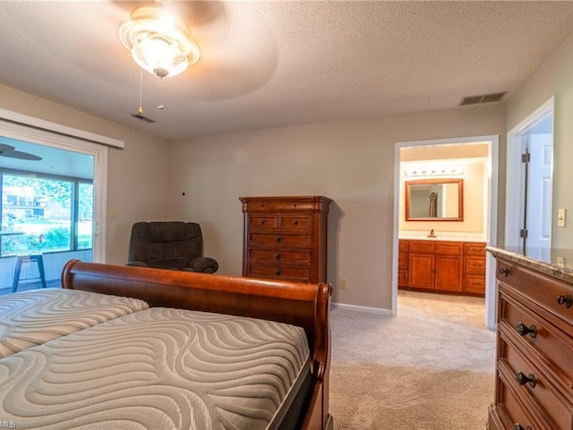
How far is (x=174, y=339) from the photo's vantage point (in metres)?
1.02

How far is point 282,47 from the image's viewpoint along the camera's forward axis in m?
1.93

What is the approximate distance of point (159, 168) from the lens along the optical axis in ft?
14.2

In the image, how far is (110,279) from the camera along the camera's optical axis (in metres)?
1.75

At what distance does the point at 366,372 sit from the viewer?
6.52ft

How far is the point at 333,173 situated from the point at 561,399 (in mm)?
2856

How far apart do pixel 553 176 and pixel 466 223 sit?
278 cm

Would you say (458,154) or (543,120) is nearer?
(543,120)

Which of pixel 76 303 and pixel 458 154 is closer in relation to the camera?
pixel 76 303

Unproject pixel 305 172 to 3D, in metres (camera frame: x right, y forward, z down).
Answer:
(0.25, 3.60, -0.57)

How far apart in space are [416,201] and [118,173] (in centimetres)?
460

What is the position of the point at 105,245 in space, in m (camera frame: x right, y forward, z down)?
(-2.30, 3.54, 0.39)

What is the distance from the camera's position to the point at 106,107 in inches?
123

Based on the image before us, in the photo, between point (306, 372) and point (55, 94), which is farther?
point (55, 94)

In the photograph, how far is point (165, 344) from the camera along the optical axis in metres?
0.98

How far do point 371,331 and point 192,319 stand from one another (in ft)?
6.83

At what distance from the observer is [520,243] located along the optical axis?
104 inches

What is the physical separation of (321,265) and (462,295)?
242 cm

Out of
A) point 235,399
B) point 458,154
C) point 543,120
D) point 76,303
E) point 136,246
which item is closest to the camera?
point 235,399

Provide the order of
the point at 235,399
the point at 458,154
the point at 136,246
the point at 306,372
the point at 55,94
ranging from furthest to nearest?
the point at 458,154 > the point at 136,246 > the point at 55,94 > the point at 306,372 > the point at 235,399

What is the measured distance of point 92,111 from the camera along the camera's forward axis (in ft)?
10.8

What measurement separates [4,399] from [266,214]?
2634 millimetres

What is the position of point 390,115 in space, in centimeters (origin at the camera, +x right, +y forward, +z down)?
(124, 318, -118)
